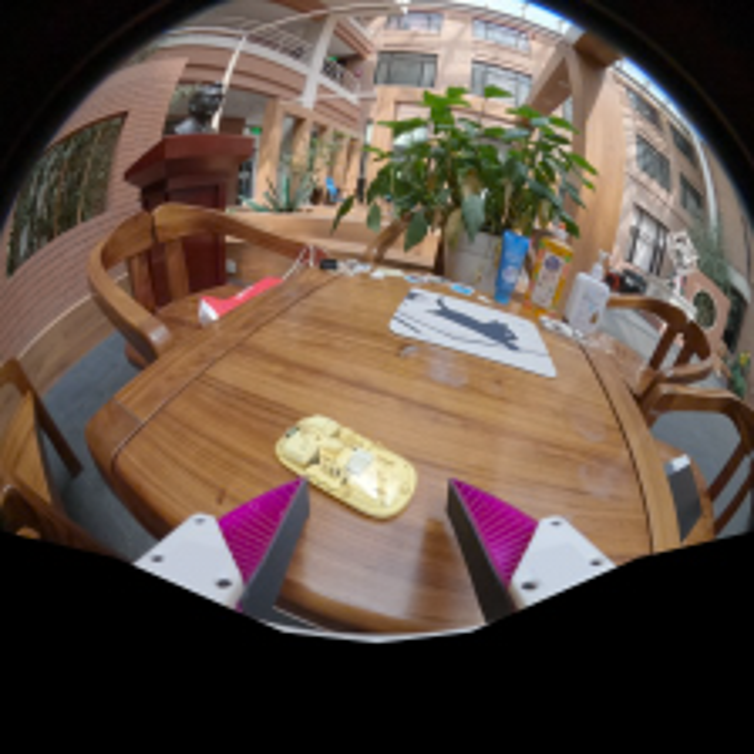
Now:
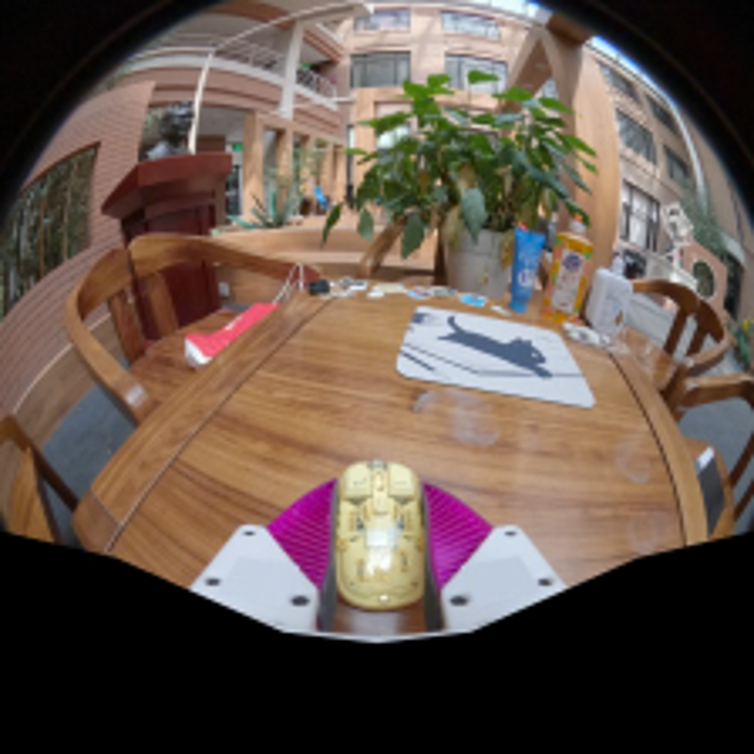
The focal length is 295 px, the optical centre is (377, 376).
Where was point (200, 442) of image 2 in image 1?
[224, 363]
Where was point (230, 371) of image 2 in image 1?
[251, 317]
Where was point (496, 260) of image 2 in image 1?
[490, 261]
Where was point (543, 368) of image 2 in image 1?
[514, 344]
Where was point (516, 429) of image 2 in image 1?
[482, 380]
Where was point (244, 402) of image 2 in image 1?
[263, 338]
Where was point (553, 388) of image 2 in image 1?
[521, 359]
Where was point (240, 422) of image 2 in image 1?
[260, 351]
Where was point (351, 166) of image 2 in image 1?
[365, 162]
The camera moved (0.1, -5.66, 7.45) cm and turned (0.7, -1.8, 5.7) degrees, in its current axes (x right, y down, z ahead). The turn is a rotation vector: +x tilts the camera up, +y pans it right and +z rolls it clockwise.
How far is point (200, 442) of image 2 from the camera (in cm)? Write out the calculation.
Same point in image 1: (224, 363)
Lens distortion: too large to triangulate
Estimated depth ≈ 23.5 cm
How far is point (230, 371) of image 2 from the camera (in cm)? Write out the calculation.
Same point in image 1: (251, 317)
Lens distortion: too large to triangulate
Estimated depth ≈ 32.6 cm
